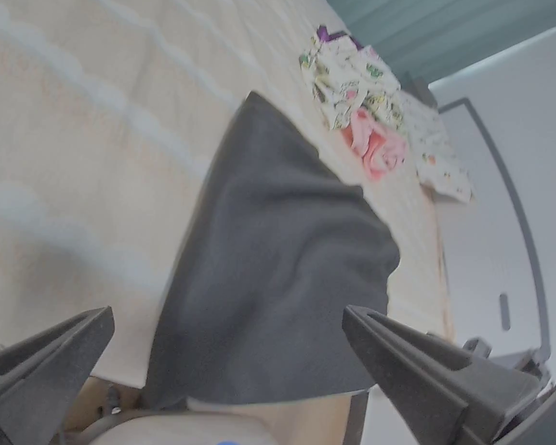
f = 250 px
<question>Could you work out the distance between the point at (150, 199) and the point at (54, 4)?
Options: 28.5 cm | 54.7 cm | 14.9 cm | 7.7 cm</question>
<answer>14.9 cm</answer>
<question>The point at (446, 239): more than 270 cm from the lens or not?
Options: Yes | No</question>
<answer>No</answer>
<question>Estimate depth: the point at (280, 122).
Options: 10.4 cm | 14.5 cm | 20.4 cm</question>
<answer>20.4 cm</answer>
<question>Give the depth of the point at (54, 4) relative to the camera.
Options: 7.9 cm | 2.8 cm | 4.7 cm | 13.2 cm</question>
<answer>7.9 cm</answer>
